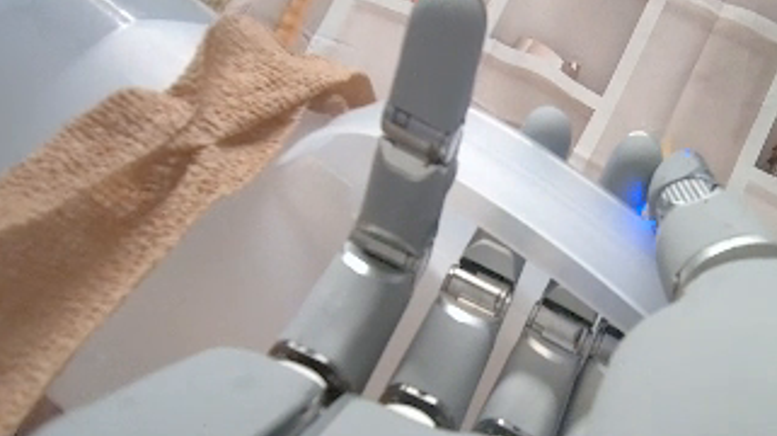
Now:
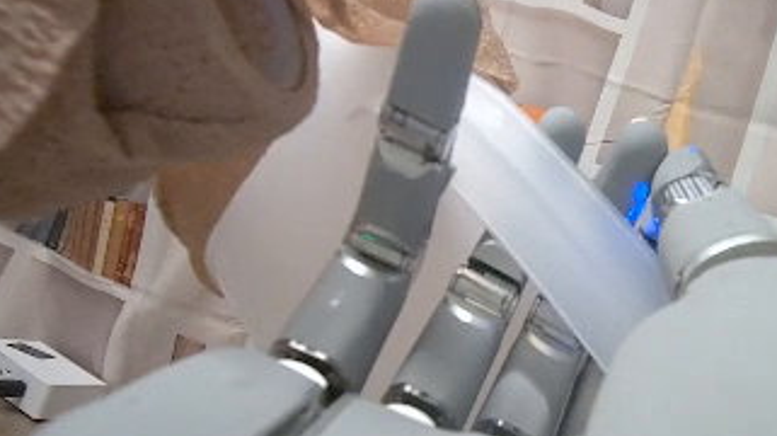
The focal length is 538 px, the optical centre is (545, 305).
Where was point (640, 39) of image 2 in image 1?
[612, 118]
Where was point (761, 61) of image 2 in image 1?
[728, 164]
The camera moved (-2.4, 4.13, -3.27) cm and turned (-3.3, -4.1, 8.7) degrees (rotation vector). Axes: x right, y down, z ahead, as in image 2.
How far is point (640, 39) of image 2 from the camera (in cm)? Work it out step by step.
Same point in image 1: (612, 118)
Lens distortion: small, but non-square pixels can throw off triangulation
Depth by eye ~ 59.9 cm
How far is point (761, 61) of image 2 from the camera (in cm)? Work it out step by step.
Same point in image 1: (728, 164)
Lens distortion: small, but non-square pixels can throw off triangulation
Depth by eye ~ 57.6 cm
